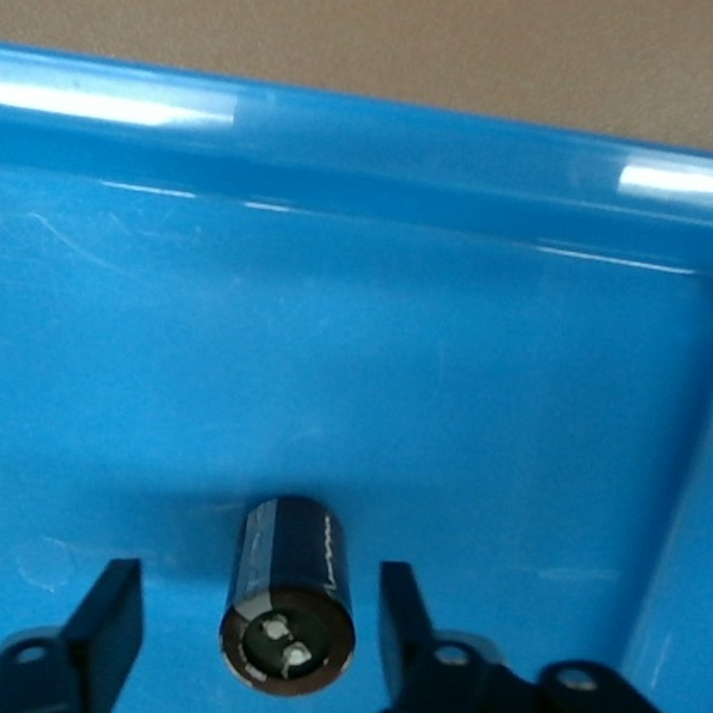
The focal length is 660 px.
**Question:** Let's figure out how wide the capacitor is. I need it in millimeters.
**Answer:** 26 millimetres

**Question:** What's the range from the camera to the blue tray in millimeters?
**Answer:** 129 millimetres

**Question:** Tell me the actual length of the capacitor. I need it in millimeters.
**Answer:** 49 millimetres

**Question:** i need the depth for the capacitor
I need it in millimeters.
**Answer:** 140 millimetres

